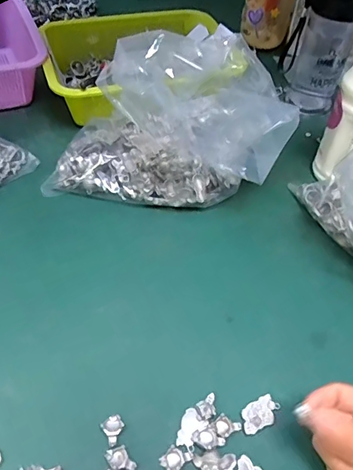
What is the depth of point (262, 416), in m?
0.371
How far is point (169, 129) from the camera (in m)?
0.449
